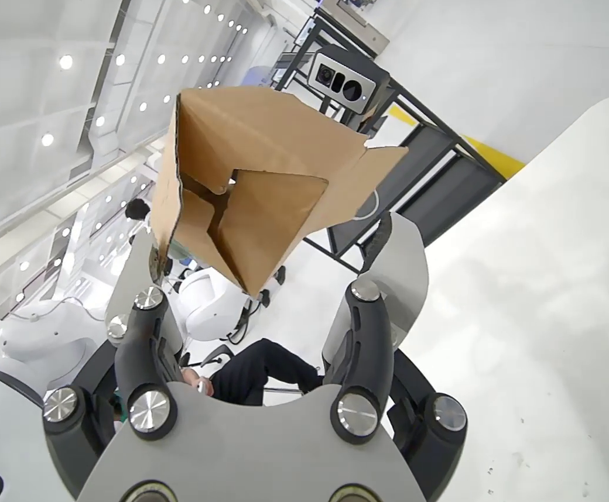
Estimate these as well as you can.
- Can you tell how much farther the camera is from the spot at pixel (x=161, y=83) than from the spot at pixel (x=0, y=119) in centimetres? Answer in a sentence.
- The distance from the camera to the spot at pixel (x=161, y=83) minus the distance to the spot at pixel (x=0, y=119) comes out to 207 centimeters.
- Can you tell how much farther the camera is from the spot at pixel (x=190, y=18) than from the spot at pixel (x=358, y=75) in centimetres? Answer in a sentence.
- The distance from the camera to the spot at pixel (x=190, y=18) minus the distance to the spot at pixel (x=358, y=75) comes out to 393 centimeters.
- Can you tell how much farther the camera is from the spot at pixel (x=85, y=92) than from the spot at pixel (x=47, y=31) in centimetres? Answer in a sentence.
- The distance from the camera to the spot at pixel (x=85, y=92) minus the distance to the spot at pixel (x=47, y=31) comes out to 98 centimeters.
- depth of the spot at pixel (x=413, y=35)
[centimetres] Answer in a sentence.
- Looking through the camera, the spot at pixel (x=413, y=35) is about 257 centimeters away.
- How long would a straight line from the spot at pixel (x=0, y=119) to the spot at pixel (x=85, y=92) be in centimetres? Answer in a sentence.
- distance from the spot at pixel (x=0, y=119) to the spot at pixel (x=85, y=92) is roughly 123 centimeters
